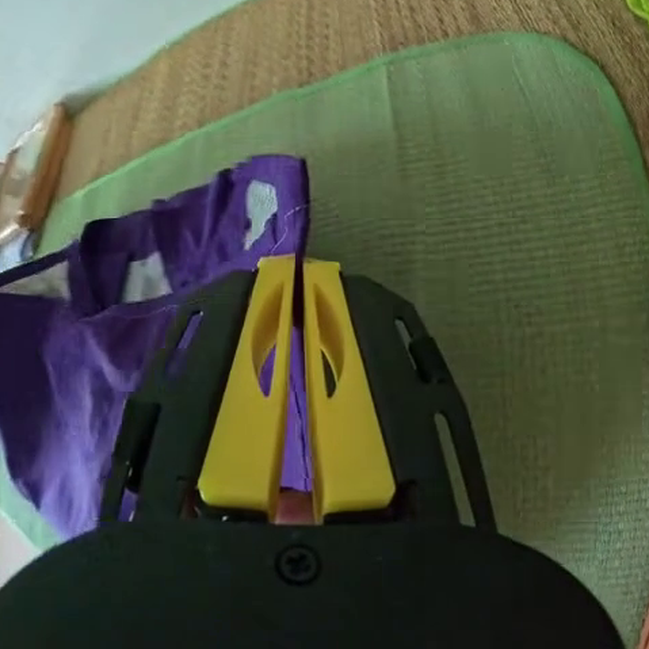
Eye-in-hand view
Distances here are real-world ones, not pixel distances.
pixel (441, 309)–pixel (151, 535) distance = 28.8 cm
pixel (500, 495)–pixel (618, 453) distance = 9.5 cm
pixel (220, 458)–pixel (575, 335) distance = 28.1 cm
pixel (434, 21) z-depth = 34.8 cm
